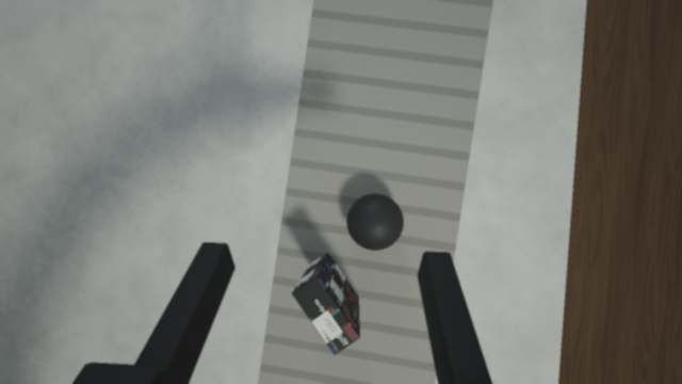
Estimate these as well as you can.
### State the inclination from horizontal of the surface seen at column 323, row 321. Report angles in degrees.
0 deg

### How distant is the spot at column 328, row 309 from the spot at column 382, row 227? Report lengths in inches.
3.9 inches

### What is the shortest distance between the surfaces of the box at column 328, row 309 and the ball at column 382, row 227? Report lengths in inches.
1.5 inches

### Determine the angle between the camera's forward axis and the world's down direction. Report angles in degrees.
3 deg

